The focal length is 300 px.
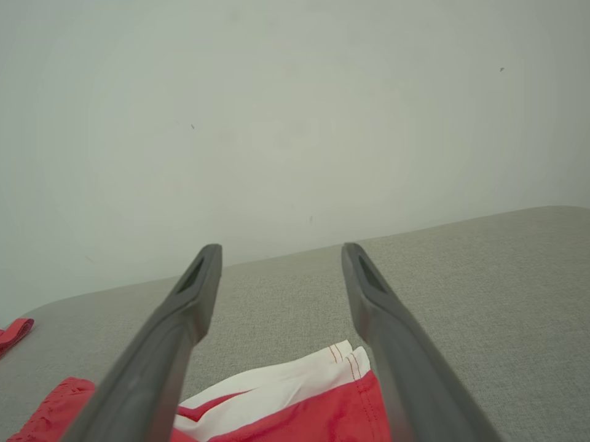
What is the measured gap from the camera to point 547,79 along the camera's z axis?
0.502 m

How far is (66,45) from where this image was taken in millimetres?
552

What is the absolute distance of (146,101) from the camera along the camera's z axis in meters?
0.577

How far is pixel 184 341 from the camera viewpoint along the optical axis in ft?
0.249

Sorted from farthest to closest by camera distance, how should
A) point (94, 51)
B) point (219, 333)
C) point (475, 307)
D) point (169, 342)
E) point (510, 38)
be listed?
point (94, 51), point (510, 38), point (219, 333), point (475, 307), point (169, 342)

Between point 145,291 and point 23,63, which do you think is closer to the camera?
point 145,291

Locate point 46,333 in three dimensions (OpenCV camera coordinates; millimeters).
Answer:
(-382, 173, 445)

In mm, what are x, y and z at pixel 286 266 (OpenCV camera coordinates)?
(-14, 69, 454)

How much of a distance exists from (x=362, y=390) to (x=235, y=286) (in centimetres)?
24.7

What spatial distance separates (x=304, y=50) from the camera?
1.713ft

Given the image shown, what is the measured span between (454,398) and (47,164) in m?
0.840

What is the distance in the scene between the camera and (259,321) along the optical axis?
338mm

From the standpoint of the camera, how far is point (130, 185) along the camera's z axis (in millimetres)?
644

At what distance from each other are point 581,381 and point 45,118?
0.893 meters

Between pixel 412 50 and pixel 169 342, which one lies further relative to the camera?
pixel 412 50

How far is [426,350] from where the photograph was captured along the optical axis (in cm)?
6.5

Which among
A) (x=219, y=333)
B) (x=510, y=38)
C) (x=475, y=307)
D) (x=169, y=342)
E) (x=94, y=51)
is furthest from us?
(x=94, y=51)

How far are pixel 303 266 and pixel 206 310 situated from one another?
355 mm

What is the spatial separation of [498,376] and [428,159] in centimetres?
42.9

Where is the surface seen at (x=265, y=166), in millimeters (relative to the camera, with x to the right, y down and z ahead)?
(-60, -110, 602)

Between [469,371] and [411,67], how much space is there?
480mm

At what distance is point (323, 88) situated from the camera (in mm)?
541
